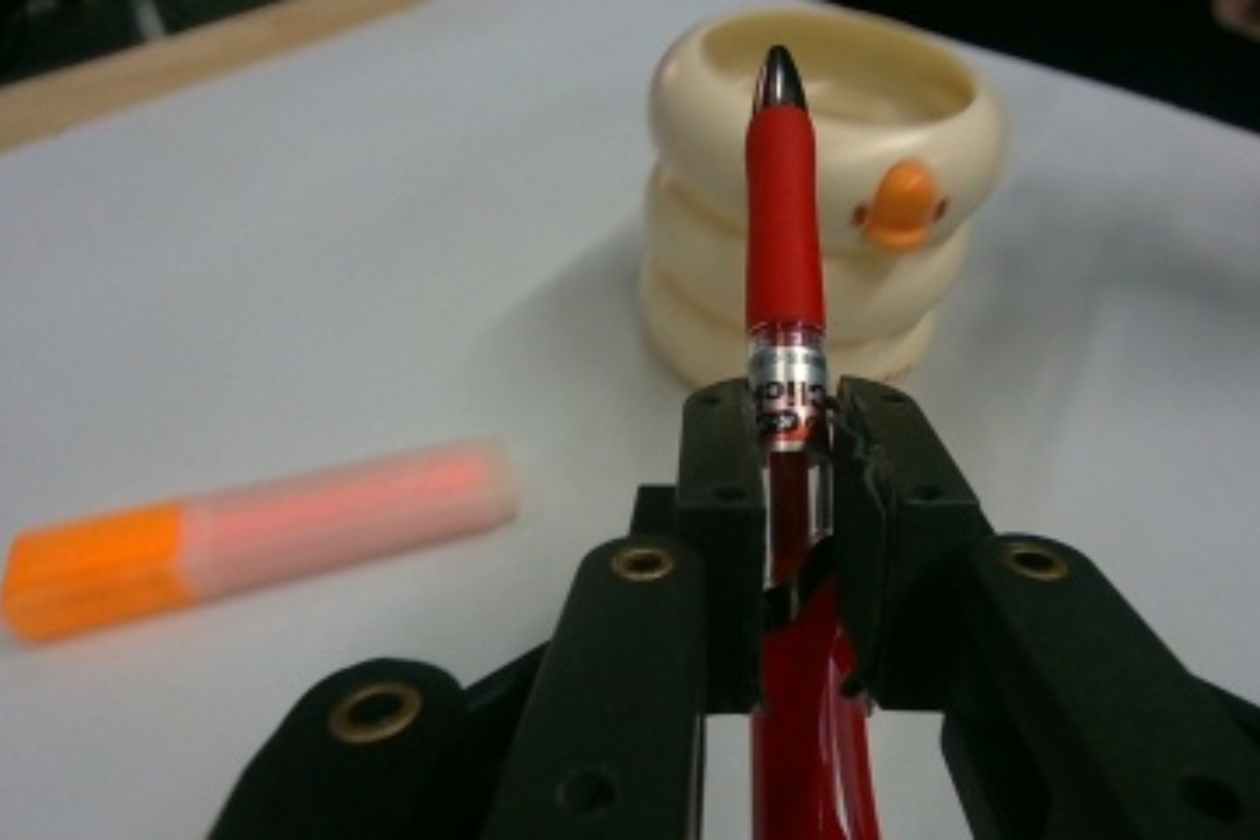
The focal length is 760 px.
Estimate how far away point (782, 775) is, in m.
0.081
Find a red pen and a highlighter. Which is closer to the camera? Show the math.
Red pen: pixel (810, 761), depth ≈ 8.2 cm
Highlighter: pixel (152, 558), depth ≈ 17.8 cm
Comparison: 8.2 < 17.8
Closer: red pen
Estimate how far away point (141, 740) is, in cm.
16.5
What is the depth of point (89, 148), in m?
0.313
